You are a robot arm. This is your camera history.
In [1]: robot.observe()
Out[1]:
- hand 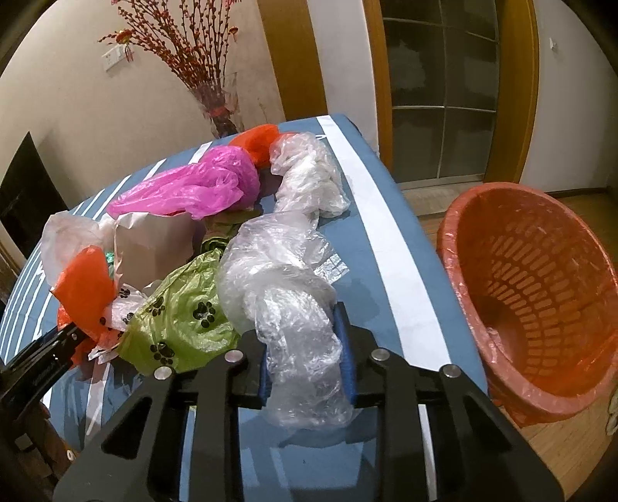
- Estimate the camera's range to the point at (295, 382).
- 88 mm
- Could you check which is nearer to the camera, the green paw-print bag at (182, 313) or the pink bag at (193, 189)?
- the green paw-print bag
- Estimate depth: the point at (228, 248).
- 128 mm
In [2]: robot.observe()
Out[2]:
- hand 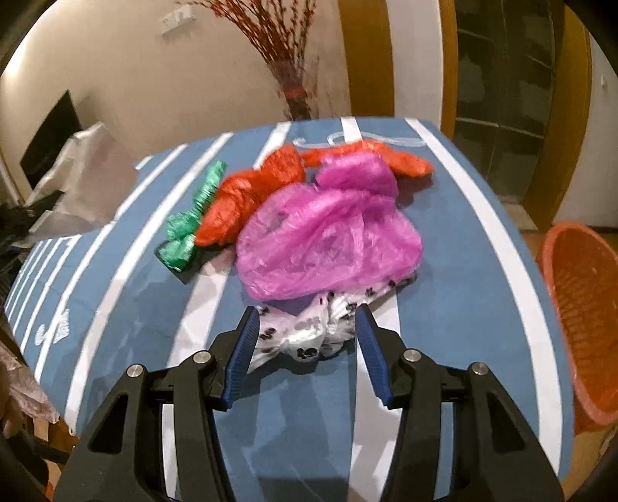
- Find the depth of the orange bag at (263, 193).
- 199 mm
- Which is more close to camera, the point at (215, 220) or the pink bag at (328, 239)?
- the pink bag at (328, 239)
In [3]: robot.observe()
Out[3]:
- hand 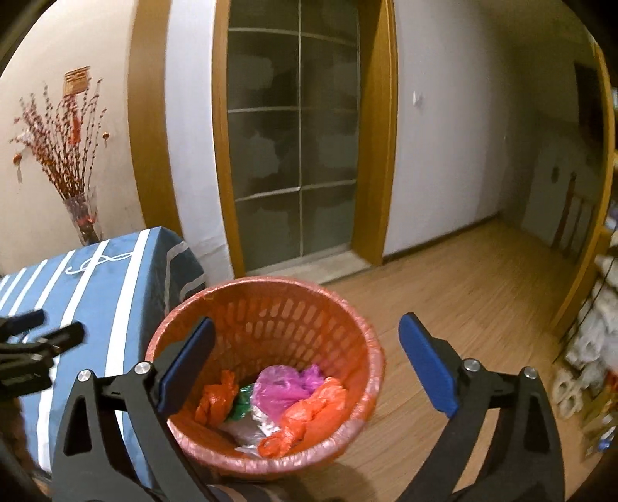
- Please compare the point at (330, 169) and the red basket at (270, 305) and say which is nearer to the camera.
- the red basket at (270, 305)
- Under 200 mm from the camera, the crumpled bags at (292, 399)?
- no
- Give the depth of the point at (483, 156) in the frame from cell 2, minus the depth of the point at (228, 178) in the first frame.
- 876 mm
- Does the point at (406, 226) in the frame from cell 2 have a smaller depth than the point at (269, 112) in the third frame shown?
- yes
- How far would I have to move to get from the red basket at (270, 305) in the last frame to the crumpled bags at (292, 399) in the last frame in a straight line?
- 155 mm
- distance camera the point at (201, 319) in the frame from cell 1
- 139 mm
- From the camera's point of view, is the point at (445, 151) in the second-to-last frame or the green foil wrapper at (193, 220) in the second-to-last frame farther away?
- the point at (445, 151) in the second-to-last frame
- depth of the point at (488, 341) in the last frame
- 1042 mm
